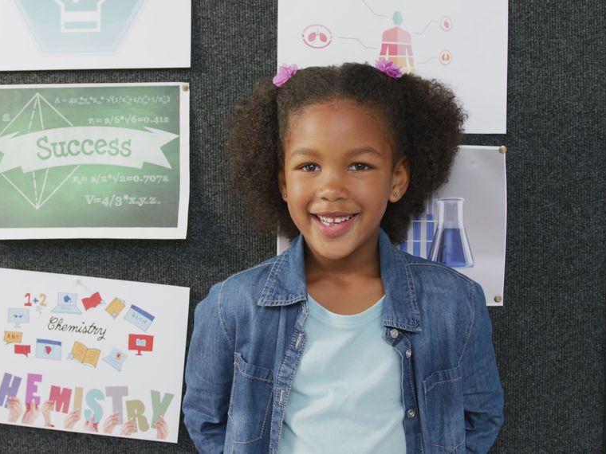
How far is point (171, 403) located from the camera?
0.79m

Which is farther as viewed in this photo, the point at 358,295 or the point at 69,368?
the point at 69,368

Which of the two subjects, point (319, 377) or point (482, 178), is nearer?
point (319, 377)

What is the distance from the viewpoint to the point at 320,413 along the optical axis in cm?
59

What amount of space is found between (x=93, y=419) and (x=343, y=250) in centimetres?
52

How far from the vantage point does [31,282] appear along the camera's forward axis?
2.66 feet

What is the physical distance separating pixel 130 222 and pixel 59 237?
117mm

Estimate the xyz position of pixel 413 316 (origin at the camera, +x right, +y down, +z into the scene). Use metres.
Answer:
(0.14, 0.11, 0.61)

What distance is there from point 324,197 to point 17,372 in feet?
1.98

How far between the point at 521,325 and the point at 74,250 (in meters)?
0.74

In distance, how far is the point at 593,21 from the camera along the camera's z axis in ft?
2.55

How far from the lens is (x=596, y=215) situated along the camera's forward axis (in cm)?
79

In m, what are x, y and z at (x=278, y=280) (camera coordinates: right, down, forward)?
(-0.03, 0.07, 0.64)

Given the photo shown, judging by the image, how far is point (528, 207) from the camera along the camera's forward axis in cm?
79

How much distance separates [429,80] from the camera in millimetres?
729

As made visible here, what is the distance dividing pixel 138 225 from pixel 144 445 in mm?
360

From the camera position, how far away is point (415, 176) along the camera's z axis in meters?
0.72

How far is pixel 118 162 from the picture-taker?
79 cm

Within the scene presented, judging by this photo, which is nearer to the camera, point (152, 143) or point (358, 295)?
point (358, 295)

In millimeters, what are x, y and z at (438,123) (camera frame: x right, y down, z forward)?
(195, -149, 705)

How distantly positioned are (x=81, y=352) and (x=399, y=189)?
564 millimetres
